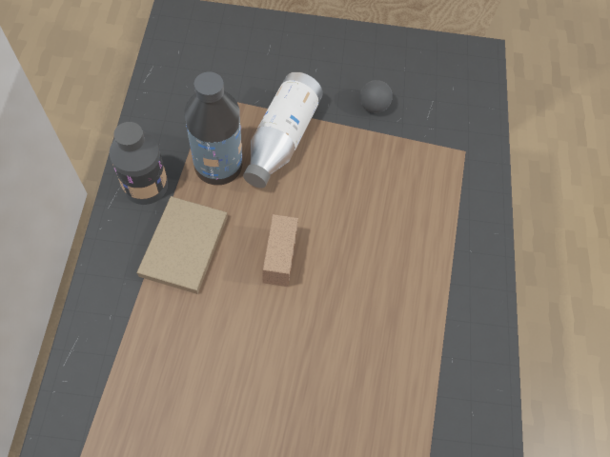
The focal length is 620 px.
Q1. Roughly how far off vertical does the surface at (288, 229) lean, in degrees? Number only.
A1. 90

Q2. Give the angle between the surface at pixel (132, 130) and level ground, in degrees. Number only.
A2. 0

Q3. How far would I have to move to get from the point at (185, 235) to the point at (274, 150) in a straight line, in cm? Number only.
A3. 14.5

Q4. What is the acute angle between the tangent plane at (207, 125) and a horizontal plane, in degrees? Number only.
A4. 61

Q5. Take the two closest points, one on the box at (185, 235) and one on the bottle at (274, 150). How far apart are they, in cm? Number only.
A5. 4.7

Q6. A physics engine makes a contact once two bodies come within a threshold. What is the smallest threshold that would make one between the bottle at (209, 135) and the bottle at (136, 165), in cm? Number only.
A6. 3.5

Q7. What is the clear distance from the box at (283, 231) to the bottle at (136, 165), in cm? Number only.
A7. 14.0

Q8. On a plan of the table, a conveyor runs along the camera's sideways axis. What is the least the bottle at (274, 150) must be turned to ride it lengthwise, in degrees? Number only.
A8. 68

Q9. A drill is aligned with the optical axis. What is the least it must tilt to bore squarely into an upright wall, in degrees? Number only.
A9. 64

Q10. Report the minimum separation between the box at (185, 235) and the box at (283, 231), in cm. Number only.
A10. 5.6

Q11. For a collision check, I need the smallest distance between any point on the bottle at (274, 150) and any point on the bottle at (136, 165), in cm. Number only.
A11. 9.3

